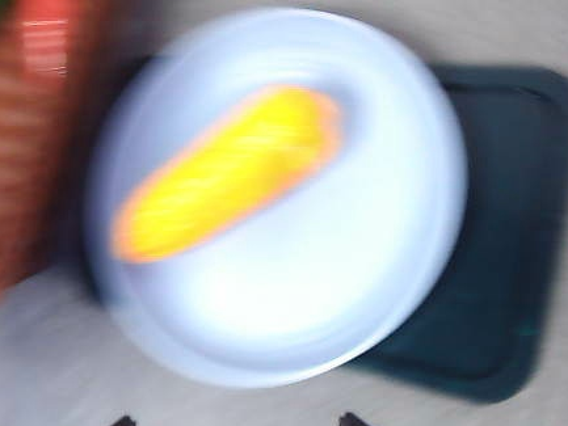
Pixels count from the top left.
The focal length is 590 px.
What gripper opening do I need for the corn seen at [226, 173] (cm)?
4.7
Next: overall length of the corn seen at [226, 173]. Report lengths in cm.
15.0
Compute the depth of the corn seen at [226, 173] in camera coordinates. Report lengths in cm.
30.2
